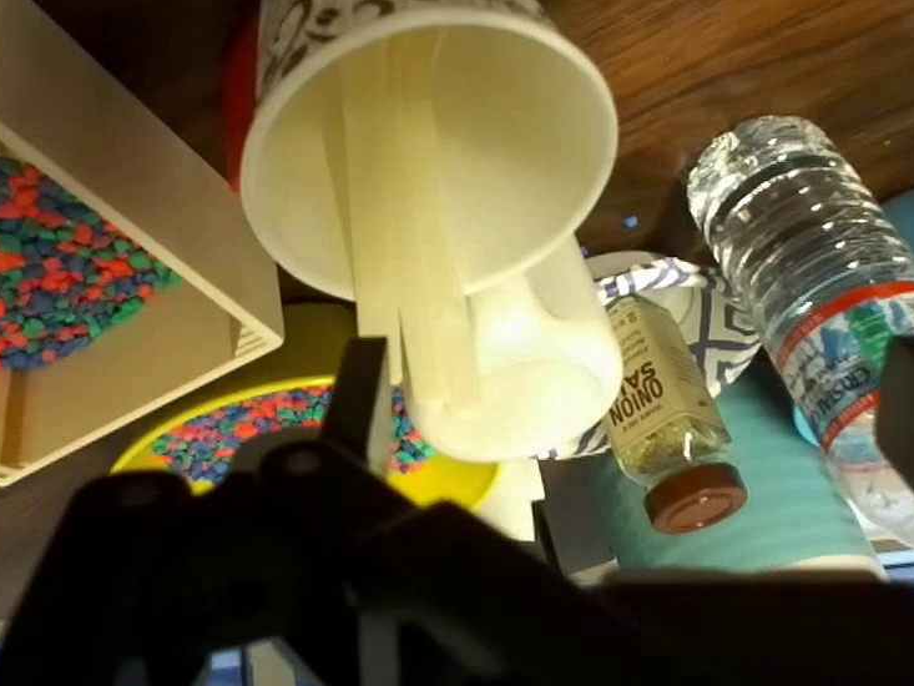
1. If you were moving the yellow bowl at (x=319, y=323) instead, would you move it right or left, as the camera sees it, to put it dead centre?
right
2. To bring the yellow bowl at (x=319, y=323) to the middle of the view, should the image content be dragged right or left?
right
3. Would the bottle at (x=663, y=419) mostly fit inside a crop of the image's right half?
yes
